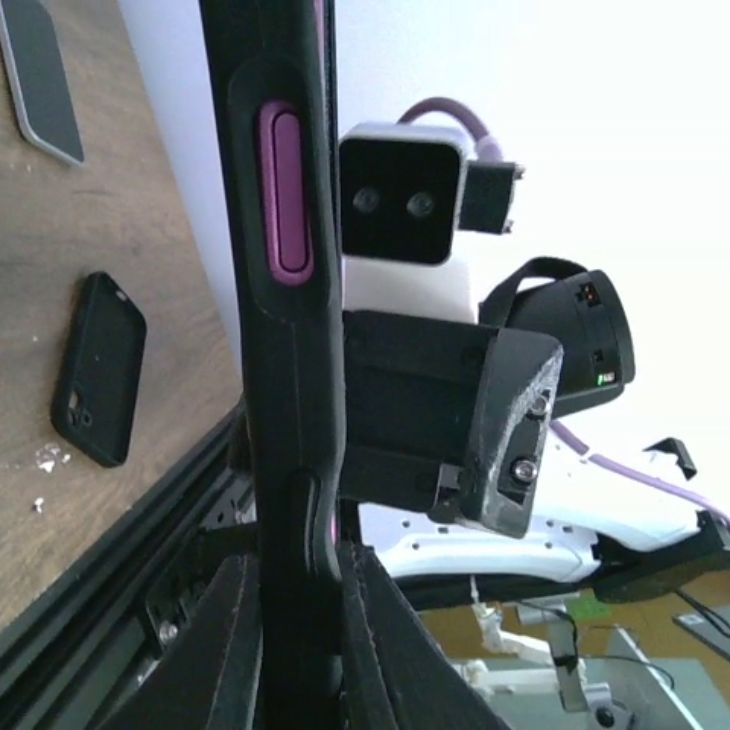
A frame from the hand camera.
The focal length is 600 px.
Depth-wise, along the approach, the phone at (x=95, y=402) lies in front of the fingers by 0.317 m.
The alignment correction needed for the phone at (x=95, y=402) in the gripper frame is 0.149 m left and 0.135 m down.
